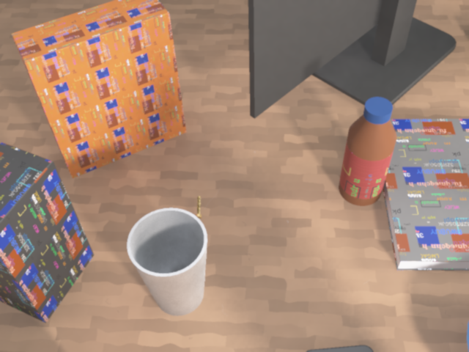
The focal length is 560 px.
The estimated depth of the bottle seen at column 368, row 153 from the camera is 640 mm.
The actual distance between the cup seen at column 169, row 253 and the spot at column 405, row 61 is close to 490 mm.
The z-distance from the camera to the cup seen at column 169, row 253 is 634 mm.
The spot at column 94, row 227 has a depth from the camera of 710 mm.
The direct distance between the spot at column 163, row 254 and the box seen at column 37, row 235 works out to 139 mm.
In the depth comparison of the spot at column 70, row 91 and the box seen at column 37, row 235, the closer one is the box seen at column 37, row 235.
